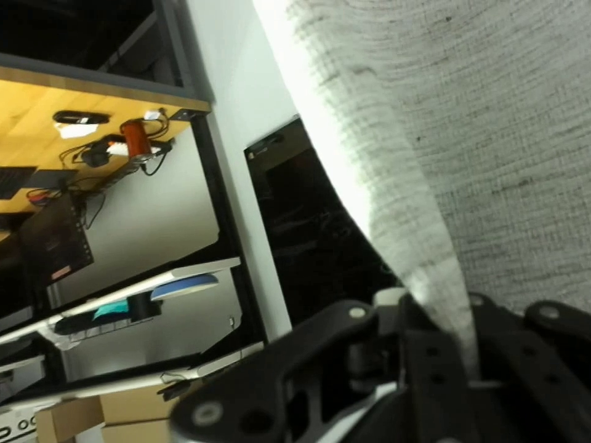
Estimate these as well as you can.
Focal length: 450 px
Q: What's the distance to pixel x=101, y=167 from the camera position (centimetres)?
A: Roughly 208.6 cm from the viewpoint.
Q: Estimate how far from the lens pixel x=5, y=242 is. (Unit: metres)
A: 2.627 m from the camera.
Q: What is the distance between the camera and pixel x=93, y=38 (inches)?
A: Looks like 77.0 in.
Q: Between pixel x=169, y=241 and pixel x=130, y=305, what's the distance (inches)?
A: ~17.6 in
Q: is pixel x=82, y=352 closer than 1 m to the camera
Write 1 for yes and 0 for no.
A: 0
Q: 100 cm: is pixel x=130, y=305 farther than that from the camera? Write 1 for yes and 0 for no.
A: 1
